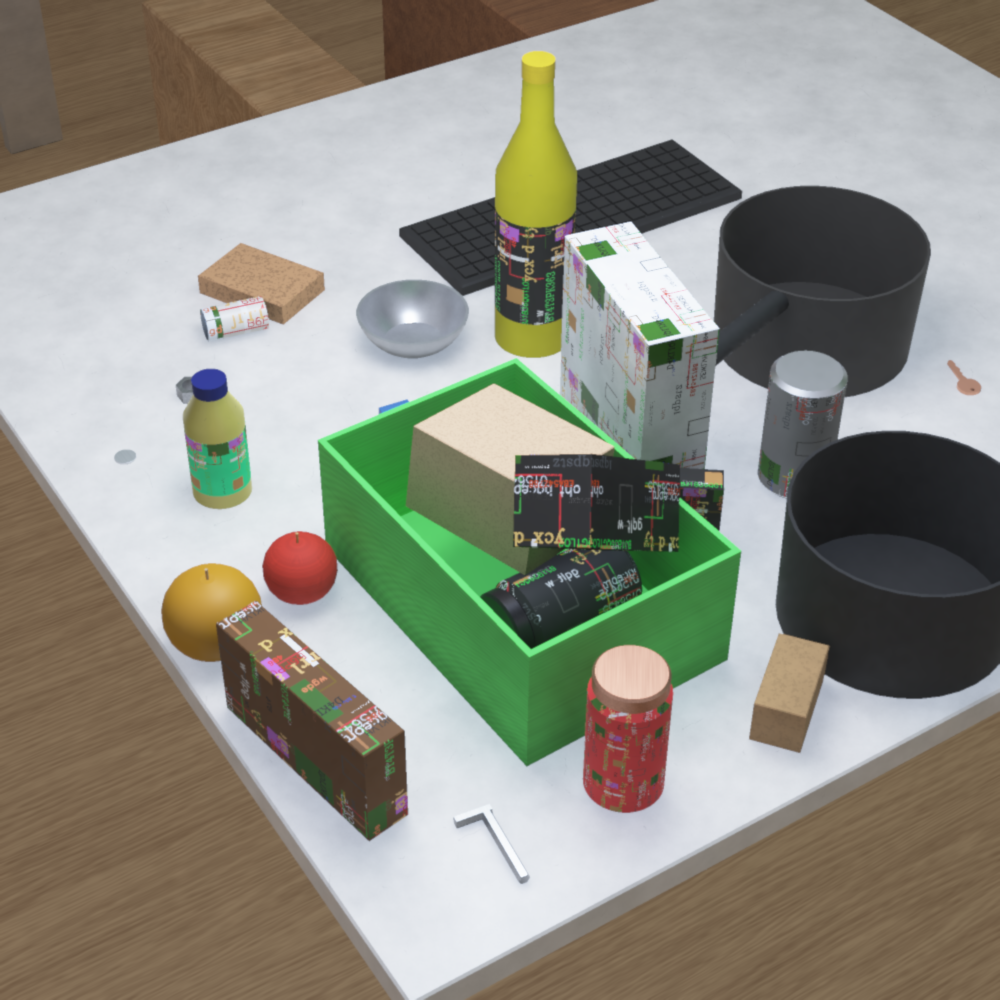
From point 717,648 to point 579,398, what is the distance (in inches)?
11.67

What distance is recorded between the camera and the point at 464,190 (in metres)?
2.026

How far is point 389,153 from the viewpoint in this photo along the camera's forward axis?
2.085 m

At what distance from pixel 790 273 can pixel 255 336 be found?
0.548 metres

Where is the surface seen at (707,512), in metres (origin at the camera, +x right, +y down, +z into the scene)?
(0.174, 0.010, 1.536)

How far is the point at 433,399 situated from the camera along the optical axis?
1.552m

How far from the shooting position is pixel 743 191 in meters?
2.028

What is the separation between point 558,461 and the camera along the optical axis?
4.413 feet

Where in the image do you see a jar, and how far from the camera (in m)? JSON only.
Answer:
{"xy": [627, 728], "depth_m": 1.298}

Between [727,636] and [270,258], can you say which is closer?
[727,636]

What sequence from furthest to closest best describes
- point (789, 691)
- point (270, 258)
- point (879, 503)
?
point (270, 258), point (879, 503), point (789, 691)

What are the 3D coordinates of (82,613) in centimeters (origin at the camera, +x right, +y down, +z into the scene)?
(-59.3, 16.1, 260.4)

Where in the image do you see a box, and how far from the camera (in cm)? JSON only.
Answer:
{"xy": [262, 280], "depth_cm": 185.1}

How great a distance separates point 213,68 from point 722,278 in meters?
1.283

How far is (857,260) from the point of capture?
1.852 meters

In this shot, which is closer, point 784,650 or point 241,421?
point 784,650

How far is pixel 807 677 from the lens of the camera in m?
1.414

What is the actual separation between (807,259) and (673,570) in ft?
1.682

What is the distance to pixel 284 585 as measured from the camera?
4.911ft
